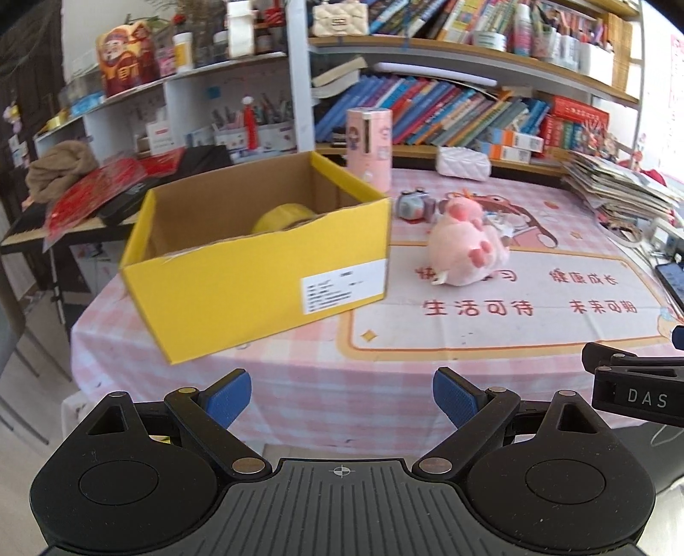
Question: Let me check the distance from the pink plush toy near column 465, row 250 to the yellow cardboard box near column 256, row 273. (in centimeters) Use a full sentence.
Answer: The 3D distance between the pink plush toy near column 465, row 250 and the yellow cardboard box near column 256, row 273 comes to 20.9 centimeters.

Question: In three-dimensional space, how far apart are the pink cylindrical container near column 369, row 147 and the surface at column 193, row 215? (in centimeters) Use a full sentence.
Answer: Between the pink cylindrical container near column 369, row 147 and the surface at column 193, row 215, the distance is 31.7 centimeters.

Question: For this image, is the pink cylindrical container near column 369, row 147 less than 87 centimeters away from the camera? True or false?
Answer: true

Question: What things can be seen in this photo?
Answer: There is a yellow cardboard box, a pink plush toy, a pink cylindrical container, a table with a pink checked cover, shelves of books, a stack of papers and a black gripper.

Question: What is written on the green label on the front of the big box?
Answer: The label on the front of the box is white, not green, and its small print is too blurry to read.

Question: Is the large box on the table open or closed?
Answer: Open at the top

